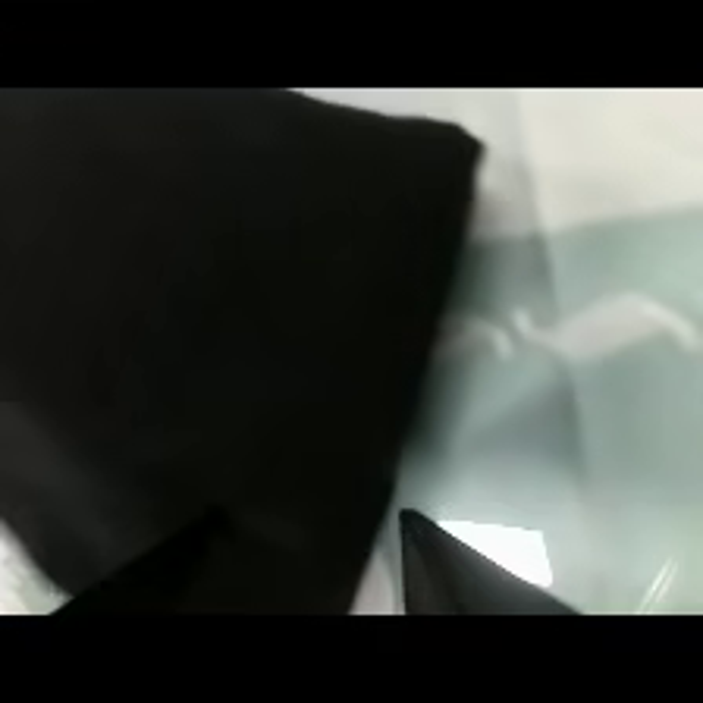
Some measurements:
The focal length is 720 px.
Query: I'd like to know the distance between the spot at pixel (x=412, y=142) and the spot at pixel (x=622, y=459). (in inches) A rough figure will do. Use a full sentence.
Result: The distance separating the spot at pixel (x=412, y=142) and the spot at pixel (x=622, y=459) is roughly 3 inches.
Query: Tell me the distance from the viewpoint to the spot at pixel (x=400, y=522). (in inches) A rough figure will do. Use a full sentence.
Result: In this image, the depth of the spot at pixel (x=400, y=522) is roughly 8 inches.
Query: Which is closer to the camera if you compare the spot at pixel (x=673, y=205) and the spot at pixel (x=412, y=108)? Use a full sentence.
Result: Comparing the spot at pixel (x=673, y=205) and the spot at pixel (x=412, y=108), the smaller distance from the camera belongs to the spot at pixel (x=673, y=205).
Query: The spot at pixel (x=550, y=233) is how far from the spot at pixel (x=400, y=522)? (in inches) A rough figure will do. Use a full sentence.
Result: The direct distance between the spot at pixel (x=400, y=522) and the spot at pixel (x=550, y=233) works out to 3 inches.
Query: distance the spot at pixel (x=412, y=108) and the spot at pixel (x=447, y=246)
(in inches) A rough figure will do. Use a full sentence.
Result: Going straight from the spot at pixel (x=412, y=108) to the spot at pixel (x=447, y=246) covers 1 inch.
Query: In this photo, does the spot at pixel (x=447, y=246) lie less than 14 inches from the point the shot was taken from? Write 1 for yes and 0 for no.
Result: 1
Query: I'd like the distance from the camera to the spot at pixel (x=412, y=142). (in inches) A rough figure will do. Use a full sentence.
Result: The spot at pixel (x=412, y=142) has a depth from the camera of 6 inches.
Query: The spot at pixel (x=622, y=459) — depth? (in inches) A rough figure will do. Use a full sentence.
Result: The estimated depth of the spot at pixel (x=622, y=459) from the camera is 6 inches.
